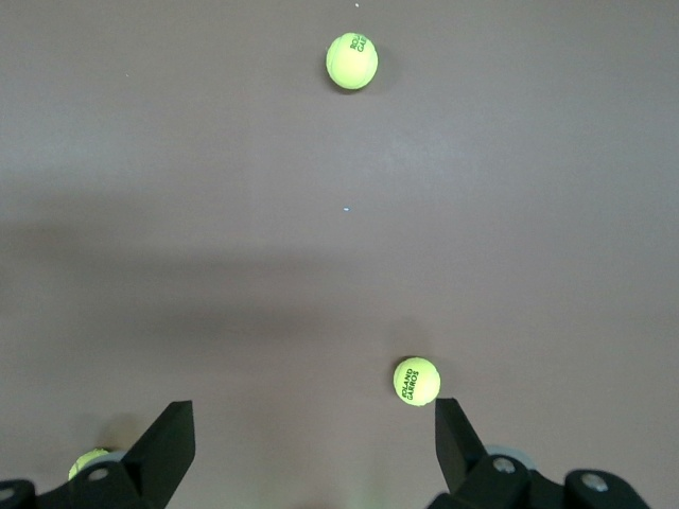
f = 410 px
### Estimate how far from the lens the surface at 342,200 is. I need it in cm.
60.5 centimetres

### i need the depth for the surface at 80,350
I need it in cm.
64.2 centimetres

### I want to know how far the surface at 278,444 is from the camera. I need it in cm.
66.3 centimetres

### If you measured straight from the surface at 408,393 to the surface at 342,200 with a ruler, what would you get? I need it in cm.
29.6 centimetres

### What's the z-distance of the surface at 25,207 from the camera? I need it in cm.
60.9 centimetres

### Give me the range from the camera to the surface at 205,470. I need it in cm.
67.1 centimetres

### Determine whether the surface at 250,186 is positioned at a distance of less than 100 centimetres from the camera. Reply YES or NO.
YES

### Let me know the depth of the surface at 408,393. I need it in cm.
58.8 centimetres

